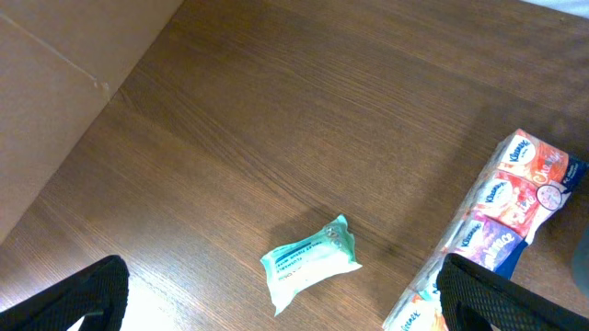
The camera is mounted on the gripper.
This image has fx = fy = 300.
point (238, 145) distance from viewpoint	448 mm
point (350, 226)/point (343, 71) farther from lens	point (343, 71)
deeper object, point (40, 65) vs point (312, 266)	point (40, 65)
